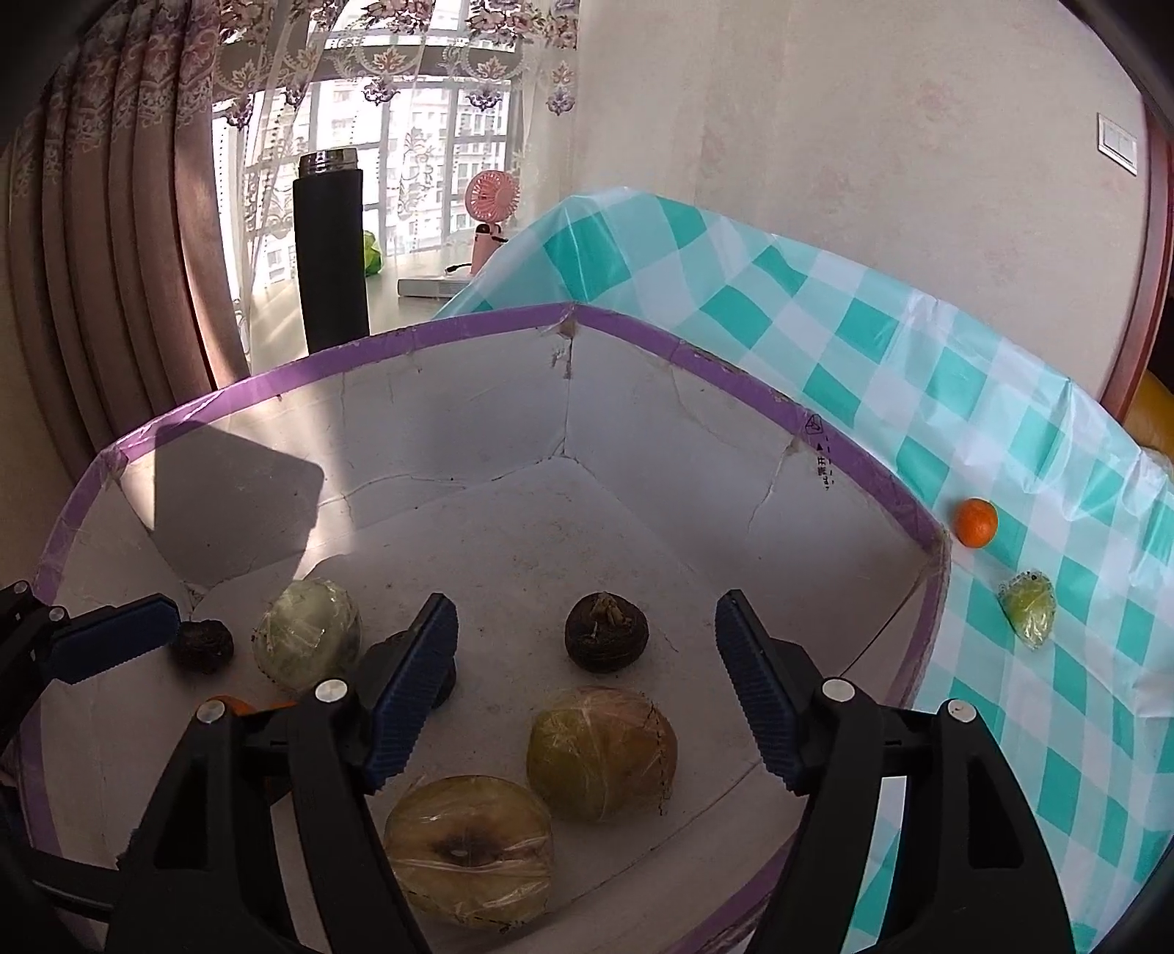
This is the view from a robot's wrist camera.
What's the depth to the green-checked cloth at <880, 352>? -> 0.381 m.
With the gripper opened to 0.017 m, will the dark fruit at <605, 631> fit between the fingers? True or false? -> False.
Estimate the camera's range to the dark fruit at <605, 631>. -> 0.198 m.
